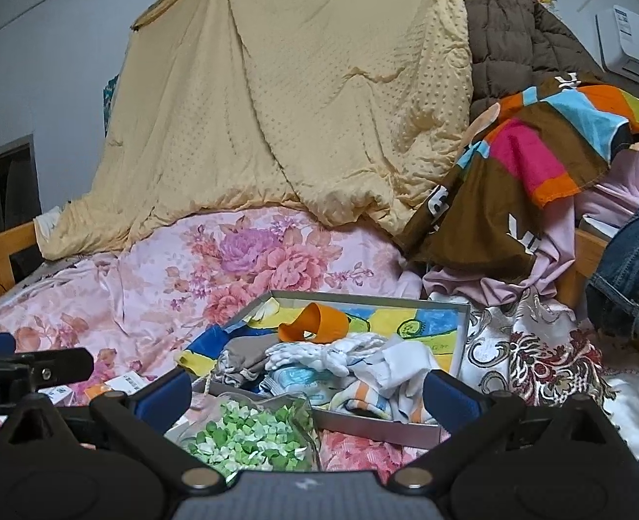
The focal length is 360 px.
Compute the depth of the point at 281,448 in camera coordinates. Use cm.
It's about 29.0 centimeters away.
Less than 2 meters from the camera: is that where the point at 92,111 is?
Yes
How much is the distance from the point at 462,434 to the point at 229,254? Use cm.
About 71.8 centimeters, straight-line.
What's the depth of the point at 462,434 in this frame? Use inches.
Somewhere near 2.7 inches.
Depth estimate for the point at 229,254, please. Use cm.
Estimated at 75.0 centimeters.
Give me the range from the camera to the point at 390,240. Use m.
0.771 meters or so.
